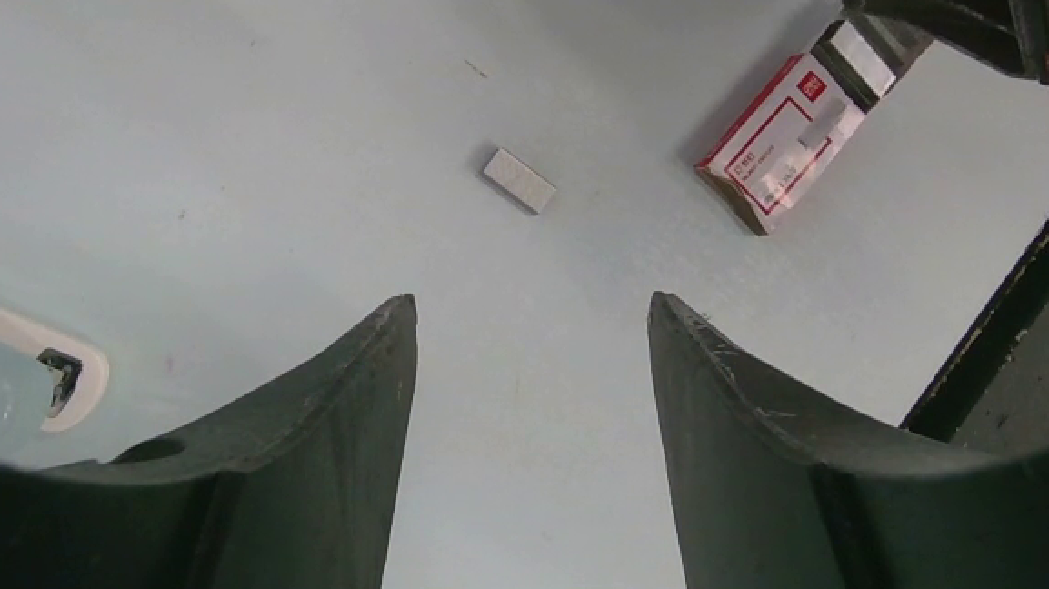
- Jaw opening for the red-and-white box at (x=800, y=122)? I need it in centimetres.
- 4.2 centimetres
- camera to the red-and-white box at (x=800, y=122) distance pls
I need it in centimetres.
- 29.4 centimetres
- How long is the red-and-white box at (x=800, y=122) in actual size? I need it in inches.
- 2.8 inches
